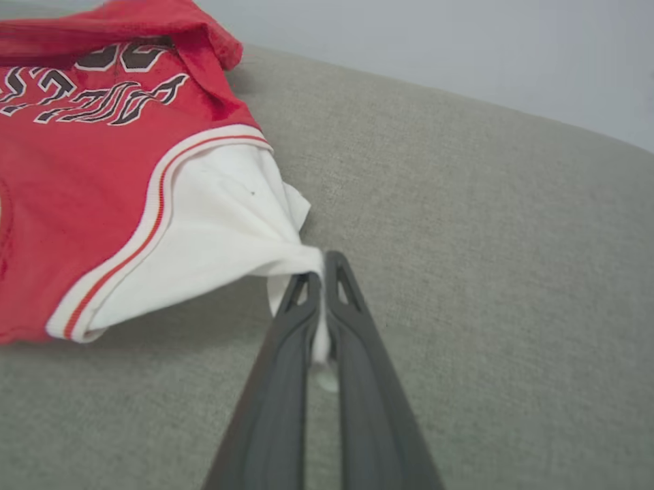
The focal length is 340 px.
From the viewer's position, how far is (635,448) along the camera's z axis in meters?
0.145

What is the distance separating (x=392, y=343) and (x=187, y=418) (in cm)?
9.5

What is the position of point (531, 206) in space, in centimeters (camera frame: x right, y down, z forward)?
(14.3, -2.7, 23.2)

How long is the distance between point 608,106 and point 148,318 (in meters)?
0.635

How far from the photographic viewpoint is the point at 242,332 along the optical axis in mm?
153

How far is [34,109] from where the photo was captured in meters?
0.218

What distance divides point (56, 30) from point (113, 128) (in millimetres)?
121

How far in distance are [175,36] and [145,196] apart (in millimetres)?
160

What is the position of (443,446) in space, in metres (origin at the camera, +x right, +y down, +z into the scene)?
(0.049, 0.084, 0.138)

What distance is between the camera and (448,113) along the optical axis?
30.5 centimetres

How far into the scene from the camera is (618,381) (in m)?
0.163

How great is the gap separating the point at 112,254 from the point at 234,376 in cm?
7.8

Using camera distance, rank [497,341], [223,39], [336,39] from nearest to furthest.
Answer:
[497,341] → [223,39] → [336,39]

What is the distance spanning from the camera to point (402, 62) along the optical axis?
1.683 feet

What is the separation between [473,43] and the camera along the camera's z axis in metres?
0.468

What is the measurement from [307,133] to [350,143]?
3.3 centimetres

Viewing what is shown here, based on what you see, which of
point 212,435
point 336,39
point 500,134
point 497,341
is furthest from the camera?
point 336,39

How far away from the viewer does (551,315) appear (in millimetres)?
180

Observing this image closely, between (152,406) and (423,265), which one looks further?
(423,265)

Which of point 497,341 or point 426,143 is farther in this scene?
point 426,143

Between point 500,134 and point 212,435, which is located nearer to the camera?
point 212,435

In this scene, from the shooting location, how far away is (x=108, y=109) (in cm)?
21.6

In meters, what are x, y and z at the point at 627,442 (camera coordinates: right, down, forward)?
(0.137, 0.090, 0.146)
